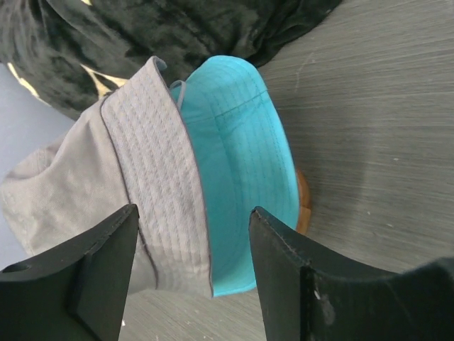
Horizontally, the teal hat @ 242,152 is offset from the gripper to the right.
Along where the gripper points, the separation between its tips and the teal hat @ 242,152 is 7.8 centimeters.
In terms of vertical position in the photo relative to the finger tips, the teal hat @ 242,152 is further up.
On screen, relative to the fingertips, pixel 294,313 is lower.
